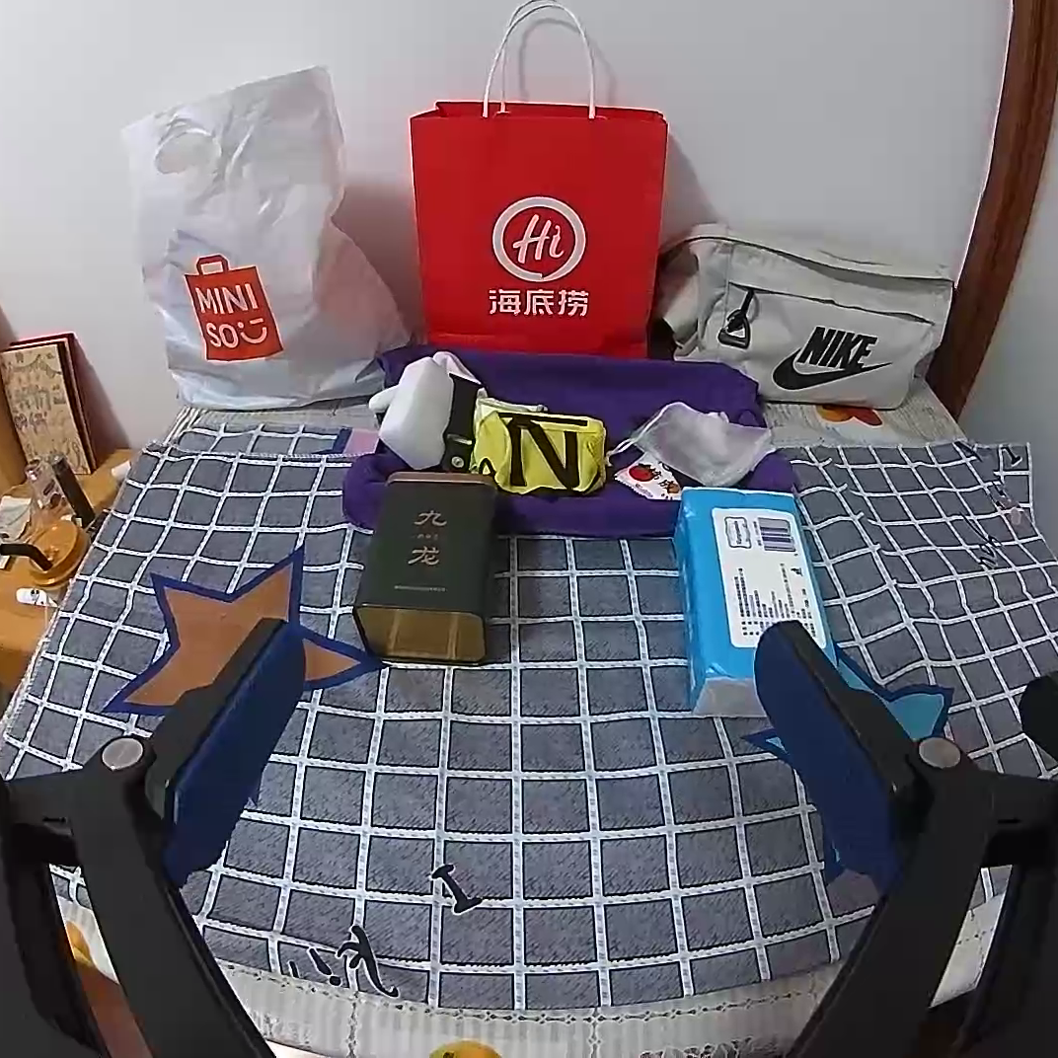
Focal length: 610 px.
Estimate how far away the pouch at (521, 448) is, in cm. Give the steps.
Real size: about 11.3 cm
Edges: (472, 437), (607, 468)
Apparent size = sqrt((607 - 472)^2 + (468 - 437)^2) = 139 px
Distance from the camera = focal length * real size / apparent size = 610 * 11.3 / 139 = 49.6 cm
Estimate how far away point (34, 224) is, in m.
0.577
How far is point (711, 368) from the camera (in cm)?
60.0
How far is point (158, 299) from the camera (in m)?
0.506
